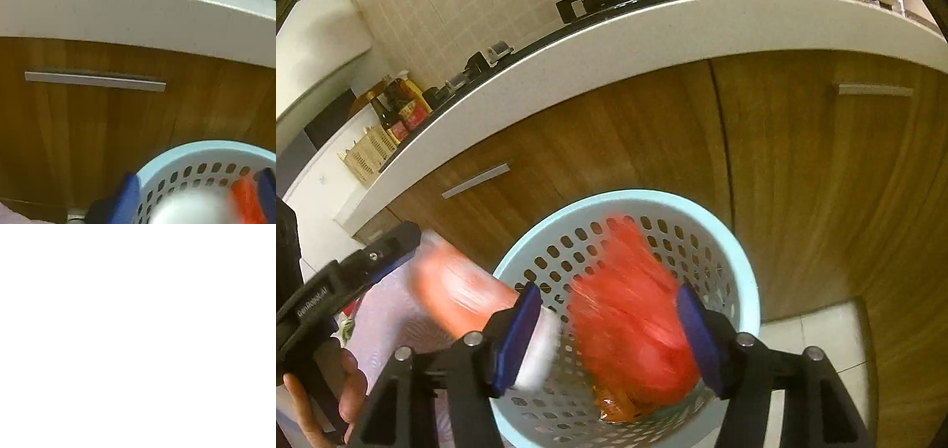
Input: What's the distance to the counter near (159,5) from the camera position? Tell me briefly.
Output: About 7.4 in from the camera.
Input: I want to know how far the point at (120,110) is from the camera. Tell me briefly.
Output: Depth: 11.2 in.
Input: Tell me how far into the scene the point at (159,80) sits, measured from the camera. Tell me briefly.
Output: Roughly 10.0 in.
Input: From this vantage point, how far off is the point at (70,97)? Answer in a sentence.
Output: It's about 10.7 in away.
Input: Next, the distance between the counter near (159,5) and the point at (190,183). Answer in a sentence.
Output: That's roughly 9.1 in.
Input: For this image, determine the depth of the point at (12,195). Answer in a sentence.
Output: That's 16.5 in.
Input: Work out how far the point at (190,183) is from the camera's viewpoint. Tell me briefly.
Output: Somewhere near 12.7 in.
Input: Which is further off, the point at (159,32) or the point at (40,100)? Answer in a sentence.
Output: The point at (40,100) is further.
